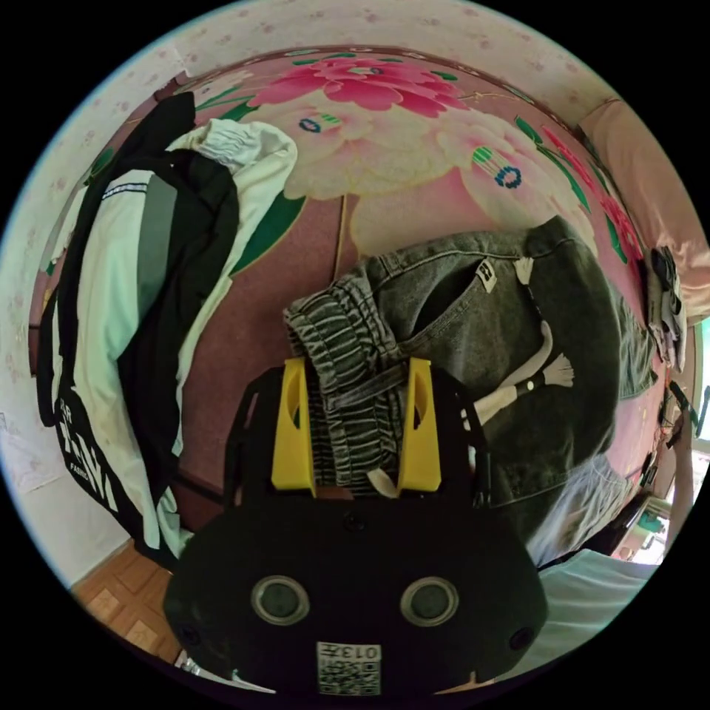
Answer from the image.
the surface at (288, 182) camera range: 7.1 inches
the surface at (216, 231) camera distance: 5.8 inches
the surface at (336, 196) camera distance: 7.1 inches
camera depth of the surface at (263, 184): 6.4 inches
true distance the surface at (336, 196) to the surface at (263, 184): 3.3 inches
